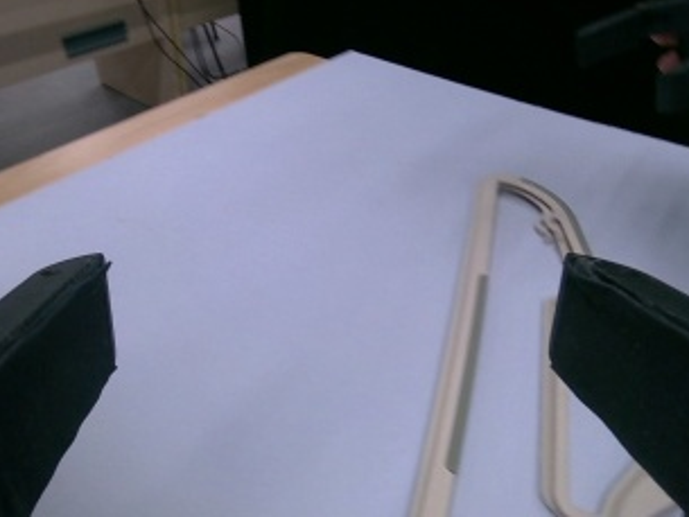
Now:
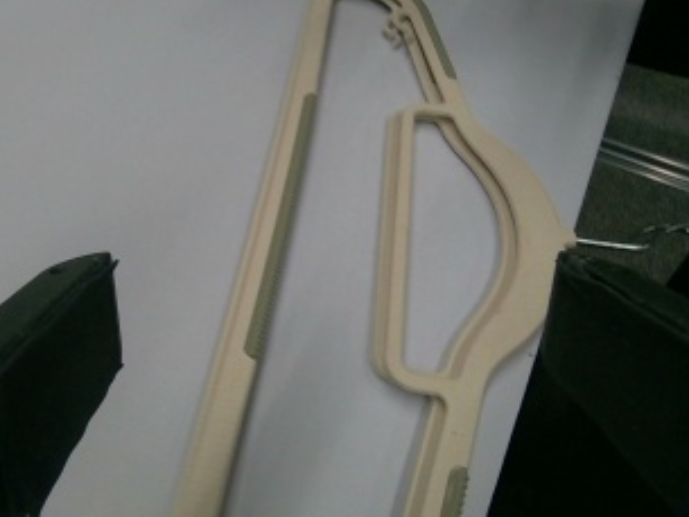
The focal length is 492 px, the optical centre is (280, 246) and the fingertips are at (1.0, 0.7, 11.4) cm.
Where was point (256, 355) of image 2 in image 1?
[453, 471]
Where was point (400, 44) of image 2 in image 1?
[551, 240]
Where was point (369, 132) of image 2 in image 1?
[529, 310]
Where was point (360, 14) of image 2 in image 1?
[515, 210]
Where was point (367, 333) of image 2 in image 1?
[536, 471]
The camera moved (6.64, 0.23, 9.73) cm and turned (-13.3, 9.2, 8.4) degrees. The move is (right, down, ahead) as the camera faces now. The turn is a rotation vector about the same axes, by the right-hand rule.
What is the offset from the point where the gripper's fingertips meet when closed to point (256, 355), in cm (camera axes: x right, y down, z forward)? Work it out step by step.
Same point in image 1: (453, 471)
Lens distortion: small
Without the rotation = (453, 471) rotated by (13.3, -9.2, -8.4) degrees = (379, 319)
Parallax in x = 379 - 256 = 123 px
Pixels from centre = 379 - 280 = 99 px
Depth = (focal length × move right - pixels from centre × move ahead) / parallax = (492 × 6.64 - 99 × 9.73) / 123 = (3266.88 - 963.27) / 123 = 2303.61 / 123 = 18.7 cm
Right of the camera = (x - centre x) × depth / focal length = (256 - 280) × 18.7 / 492 = -0.9 cm
Down from the camera = (y - centre y) × depth / focal length = (355 - 246) × 18.7 / 492 = 4.1 cm
Offset = (right, down, depth) - fingertips = (-0.9, 4.1, 18.7) - (1.0, 0.7, 11.4) = (-1.9, 3.4, 7.3) cm
Would closing now pinch that exact spot? no
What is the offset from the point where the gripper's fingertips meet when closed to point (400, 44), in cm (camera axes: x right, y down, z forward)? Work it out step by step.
Same point in image 1: (551, 240)
Lens distortion: small
Without the rotation = (551, 240) rotated by (13.3, -9.2, -8.4) degrees = (452, 95)
Parallax in x = 452 - 400 = 52 px
Pixels from centre = 452 - 280 = 172 px
Depth = (focal length × move right - pixels from centre × move ahead) / parallax = (492 × 6.64 - 172 × 9.73) / 52 = (3266.88 - 1673.56) / 52 = 1593.32 / 52 = 30.6 cm
Right of the camera ≈ 7.6 cm
Down from the camera ≈ -12.7 cm
Offset = (right, down, depth) - fingertips = (7.6, -12.7, 30.6) - (1.0, 0.7, 11.4) = (6.6, -13.4, 19.2) cm
Would closing now pinch that exact spot? no
